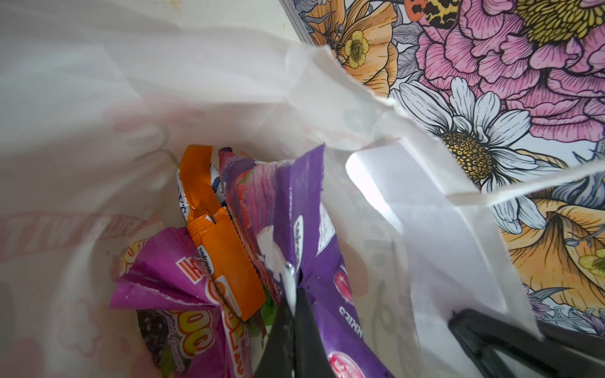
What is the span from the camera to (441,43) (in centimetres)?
34.9

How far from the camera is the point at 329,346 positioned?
0.311 feet

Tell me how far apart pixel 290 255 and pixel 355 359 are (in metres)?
0.058

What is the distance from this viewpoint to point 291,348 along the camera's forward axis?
0.065m

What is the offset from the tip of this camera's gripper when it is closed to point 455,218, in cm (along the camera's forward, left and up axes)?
(0.0, -7.2, 3.6)

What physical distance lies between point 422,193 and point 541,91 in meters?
0.367

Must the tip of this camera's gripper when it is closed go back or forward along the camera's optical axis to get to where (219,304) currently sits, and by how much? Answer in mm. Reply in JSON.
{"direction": "forward", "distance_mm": 41}

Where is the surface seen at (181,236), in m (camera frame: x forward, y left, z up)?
(0.153, 0.082, -0.037)

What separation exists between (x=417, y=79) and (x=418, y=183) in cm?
38.9

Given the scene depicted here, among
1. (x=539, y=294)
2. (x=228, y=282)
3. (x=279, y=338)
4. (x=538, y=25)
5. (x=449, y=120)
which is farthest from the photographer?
(x=539, y=294)

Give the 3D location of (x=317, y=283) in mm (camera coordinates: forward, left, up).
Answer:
(105, -11, -47)

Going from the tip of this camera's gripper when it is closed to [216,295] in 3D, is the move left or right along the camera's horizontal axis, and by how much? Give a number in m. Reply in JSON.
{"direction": "left", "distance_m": 0.050}

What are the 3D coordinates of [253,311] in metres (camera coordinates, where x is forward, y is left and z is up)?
(0.152, 0.030, -0.087)

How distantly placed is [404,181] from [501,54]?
0.363 m

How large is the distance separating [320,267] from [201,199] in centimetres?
11.4

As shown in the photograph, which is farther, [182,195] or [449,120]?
[449,120]

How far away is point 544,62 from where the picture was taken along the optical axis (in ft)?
0.930

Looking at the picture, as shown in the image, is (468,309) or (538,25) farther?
(538,25)

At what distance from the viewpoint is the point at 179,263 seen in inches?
5.37

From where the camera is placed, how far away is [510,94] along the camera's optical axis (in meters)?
0.320

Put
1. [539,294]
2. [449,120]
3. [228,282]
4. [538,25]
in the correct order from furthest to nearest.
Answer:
[539,294] → [449,120] → [538,25] → [228,282]

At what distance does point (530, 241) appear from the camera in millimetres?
392

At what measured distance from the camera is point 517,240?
0.408m

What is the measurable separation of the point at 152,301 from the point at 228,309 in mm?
49

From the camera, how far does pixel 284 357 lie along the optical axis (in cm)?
6.1

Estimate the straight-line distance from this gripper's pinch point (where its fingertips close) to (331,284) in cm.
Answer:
2.6

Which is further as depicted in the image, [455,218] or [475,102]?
[475,102]
